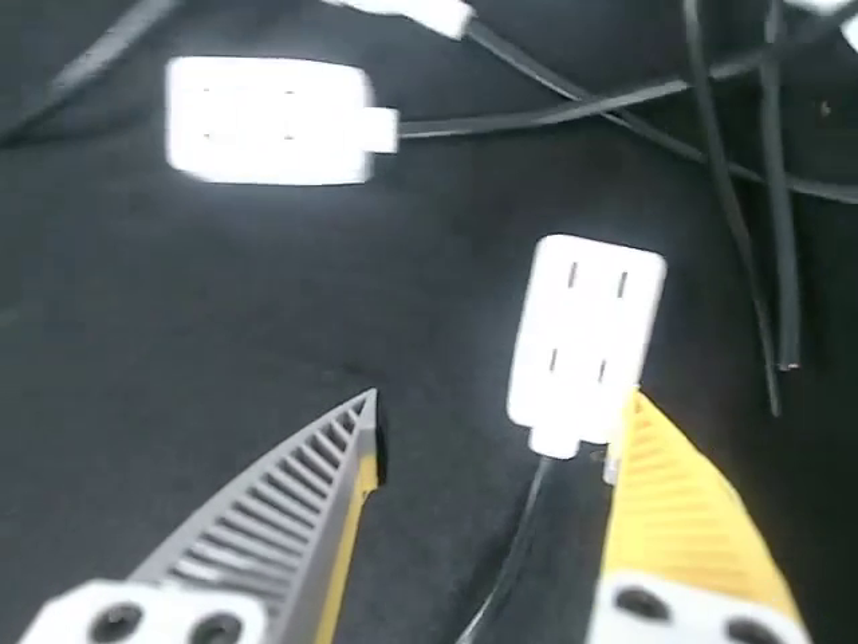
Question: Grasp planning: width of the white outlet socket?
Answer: 31 mm

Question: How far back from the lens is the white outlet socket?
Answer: 150 mm

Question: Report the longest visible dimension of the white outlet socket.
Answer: 57 mm

